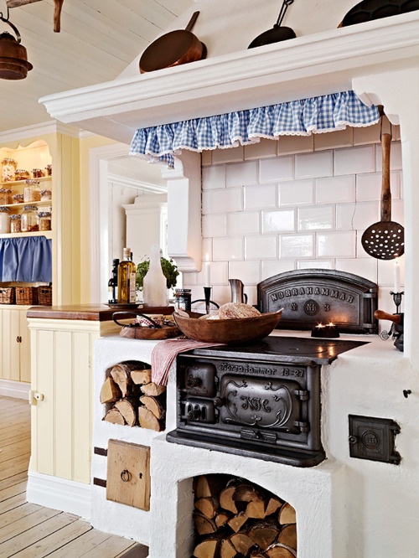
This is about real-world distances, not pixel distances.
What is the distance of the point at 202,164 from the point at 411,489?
1855 millimetres

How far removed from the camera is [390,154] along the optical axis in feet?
7.37

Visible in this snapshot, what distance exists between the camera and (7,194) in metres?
5.30

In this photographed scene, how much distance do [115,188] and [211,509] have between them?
4.88 metres

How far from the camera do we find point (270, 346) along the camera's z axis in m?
1.96

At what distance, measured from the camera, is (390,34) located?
5.35 feet

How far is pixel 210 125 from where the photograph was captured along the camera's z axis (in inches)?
90.4

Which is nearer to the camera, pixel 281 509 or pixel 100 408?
pixel 281 509

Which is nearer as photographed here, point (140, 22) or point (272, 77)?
point (272, 77)

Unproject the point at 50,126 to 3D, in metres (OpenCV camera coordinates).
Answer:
(-1.42, -1.37, 4.70)

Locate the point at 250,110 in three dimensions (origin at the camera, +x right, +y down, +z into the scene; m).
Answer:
(0.17, -0.70, 2.19)

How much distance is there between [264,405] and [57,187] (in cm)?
345

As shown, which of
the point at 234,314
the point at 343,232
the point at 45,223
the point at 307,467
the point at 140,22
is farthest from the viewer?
the point at 45,223

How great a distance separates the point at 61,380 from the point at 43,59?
2.18 m

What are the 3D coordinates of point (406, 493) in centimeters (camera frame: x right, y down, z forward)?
(62, 68, 166)

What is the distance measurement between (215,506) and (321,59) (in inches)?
65.2

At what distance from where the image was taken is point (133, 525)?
221 centimetres

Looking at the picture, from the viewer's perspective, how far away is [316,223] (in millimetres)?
2512

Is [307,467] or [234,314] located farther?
[234,314]

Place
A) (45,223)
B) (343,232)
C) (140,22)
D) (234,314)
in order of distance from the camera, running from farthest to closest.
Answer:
(45,223)
(140,22)
(343,232)
(234,314)

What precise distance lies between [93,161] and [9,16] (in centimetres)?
180

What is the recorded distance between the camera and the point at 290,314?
2.51 m

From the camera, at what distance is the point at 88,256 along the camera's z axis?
475cm
